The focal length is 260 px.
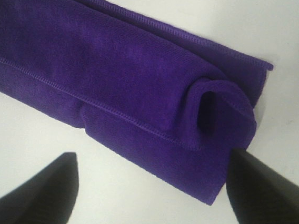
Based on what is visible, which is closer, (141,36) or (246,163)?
(246,163)

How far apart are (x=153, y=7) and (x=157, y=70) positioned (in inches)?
2.45

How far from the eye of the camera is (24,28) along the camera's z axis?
27.1 centimetres

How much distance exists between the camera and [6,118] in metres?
0.292

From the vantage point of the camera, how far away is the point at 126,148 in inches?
10.23

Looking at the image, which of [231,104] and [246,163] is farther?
[231,104]

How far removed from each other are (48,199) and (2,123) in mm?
241

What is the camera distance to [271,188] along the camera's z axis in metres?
0.085

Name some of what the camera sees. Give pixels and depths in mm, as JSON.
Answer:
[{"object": "white table", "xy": [277, 27], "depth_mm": 228}, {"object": "purple towel", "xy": [113, 73], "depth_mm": 253}]

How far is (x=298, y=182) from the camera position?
0.235 metres

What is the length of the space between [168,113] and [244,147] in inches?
2.88

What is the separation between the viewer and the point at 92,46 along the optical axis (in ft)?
0.830

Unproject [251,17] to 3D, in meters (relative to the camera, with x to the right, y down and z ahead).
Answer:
(0.090, -0.084, 0.232)

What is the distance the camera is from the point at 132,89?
0.252m

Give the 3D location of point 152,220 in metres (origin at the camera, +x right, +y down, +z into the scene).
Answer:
(0.002, 0.107, 0.267)

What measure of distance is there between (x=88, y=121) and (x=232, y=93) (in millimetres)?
140

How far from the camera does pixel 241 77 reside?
23.4 cm

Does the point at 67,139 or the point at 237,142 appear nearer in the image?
the point at 237,142
